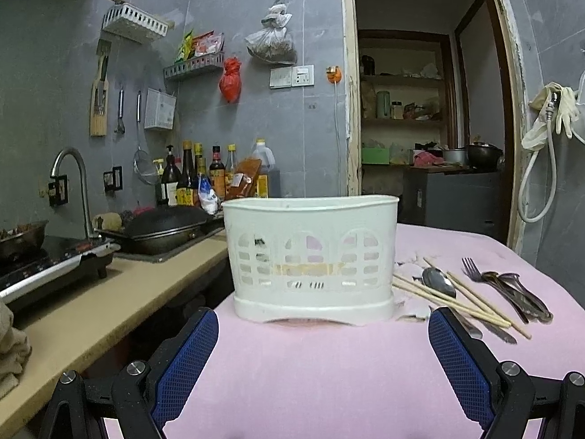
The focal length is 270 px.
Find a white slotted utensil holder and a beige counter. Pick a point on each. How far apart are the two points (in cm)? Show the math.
White slotted utensil holder: pixel (312, 260), depth ≈ 26.5 cm
Beige counter: pixel (96, 309), depth ≈ 27.0 cm
Difference across the image ≈ 30.8 cm
Depth difference = 27.0 - 26.5 = 0.5 cm
Distance = sqrt(difference across the image^2 + depth difference^2) = sqrt(30.8^2 + 0.5^2) = 30.8 cm
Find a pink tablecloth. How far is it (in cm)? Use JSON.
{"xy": [319, 402], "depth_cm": 17.7}
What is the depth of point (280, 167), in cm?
103.0
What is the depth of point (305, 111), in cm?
96.0
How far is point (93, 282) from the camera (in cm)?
34.6
